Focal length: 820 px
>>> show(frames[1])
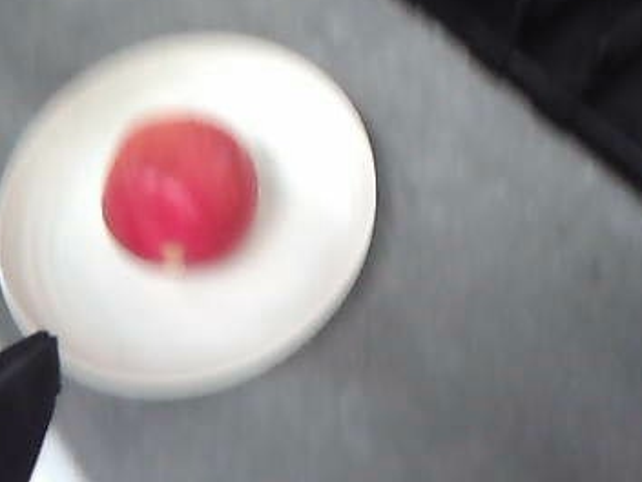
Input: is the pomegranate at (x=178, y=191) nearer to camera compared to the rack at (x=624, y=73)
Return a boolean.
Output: true
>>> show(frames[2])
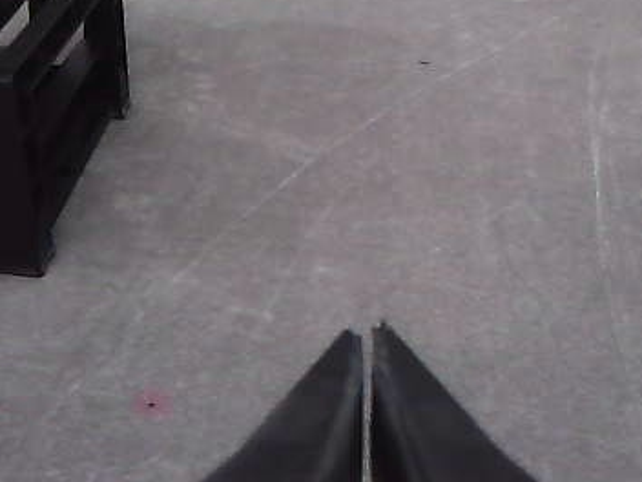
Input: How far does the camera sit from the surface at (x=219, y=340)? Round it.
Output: about 0.28 meters
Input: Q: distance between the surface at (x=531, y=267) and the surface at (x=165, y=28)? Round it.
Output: about 0.25 meters
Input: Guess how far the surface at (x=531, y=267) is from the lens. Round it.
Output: about 0.32 meters
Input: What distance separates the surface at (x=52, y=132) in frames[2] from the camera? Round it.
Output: about 0.30 meters
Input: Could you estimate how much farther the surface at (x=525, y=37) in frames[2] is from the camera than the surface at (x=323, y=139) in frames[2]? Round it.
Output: about 0.11 meters
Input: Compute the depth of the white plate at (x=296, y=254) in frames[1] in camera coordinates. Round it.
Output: about 0.45 meters
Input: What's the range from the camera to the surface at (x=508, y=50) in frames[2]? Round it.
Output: about 0.47 meters
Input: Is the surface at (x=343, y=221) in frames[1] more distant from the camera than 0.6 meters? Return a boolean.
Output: false
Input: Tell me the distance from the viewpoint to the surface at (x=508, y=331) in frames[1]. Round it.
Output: about 0.42 meters
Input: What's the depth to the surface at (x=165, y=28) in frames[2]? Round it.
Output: about 0.45 meters
